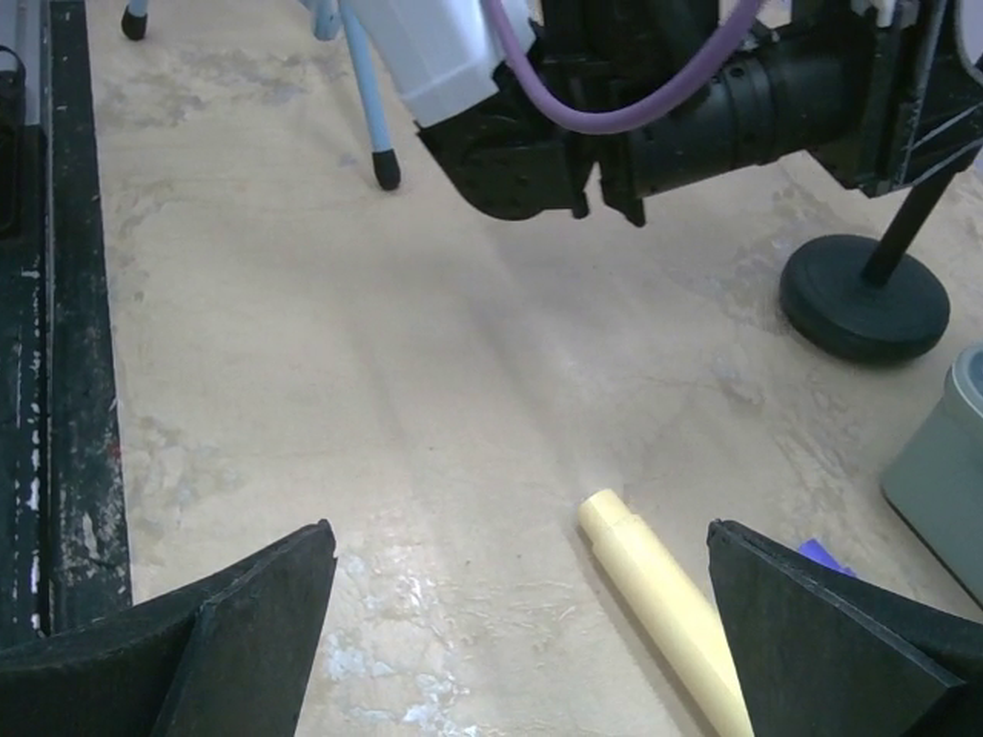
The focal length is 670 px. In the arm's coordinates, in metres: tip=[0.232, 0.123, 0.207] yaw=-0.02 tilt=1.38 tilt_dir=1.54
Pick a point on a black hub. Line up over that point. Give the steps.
Black hub: at (870, 323)
Spot straight below the gripper: (489, 716)
Gap right in the image ≈ 0.241 m
Gap up in the image ≈ 0.226 m
Image right, in the arm's axes = (cos(yaw), sin(yaw)) = (cos(-0.02), sin(-0.02)) = (1.000, -0.020)
Image up, in the arm's axes = (-sin(yaw), cos(yaw)) = (0.020, 1.000)
Move = gap right × image right + gap up × image up = 0.241 × (1.000, -0.020) + 0.226 × (0.020, 1.000) = (0.246, 0.221) m
Goal = tip + move = (0.232, 0.123) + (0.246, 0.221) = (0.478, 0.344) m
Length of the move = √(0.246² + 0.221²) = 0.331 m
Lined up to begin with (within 0.02 m)? 0.331 ≥ 0.02, so no
